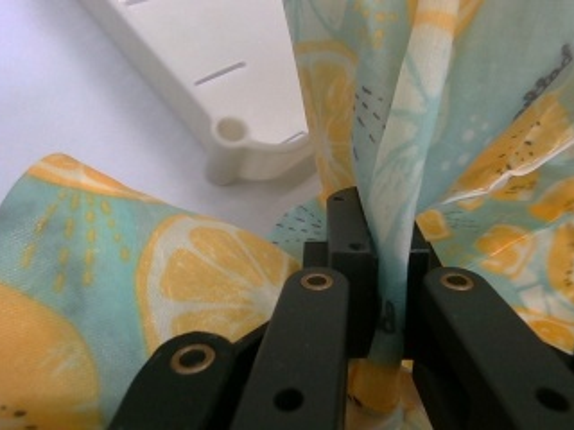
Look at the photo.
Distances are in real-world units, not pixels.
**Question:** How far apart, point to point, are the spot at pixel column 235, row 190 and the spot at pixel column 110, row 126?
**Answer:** 6.9 cm

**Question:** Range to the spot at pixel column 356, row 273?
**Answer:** 8.2 cm

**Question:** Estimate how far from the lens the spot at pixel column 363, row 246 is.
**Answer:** 8.3 cm

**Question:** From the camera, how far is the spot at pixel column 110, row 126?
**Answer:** 20.1 cm

